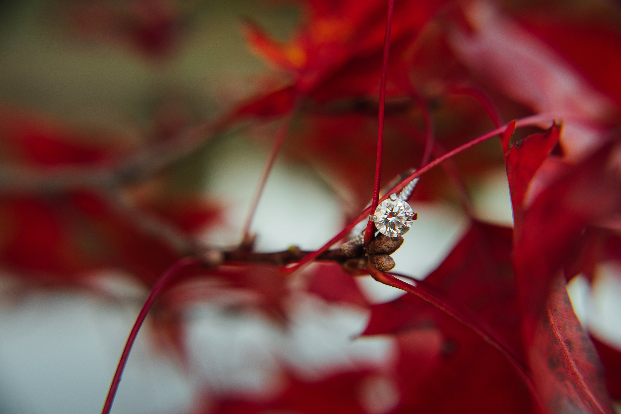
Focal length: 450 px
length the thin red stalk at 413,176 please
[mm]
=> 46
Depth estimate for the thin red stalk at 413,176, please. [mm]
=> 63
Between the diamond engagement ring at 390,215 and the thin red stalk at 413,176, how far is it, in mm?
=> 7
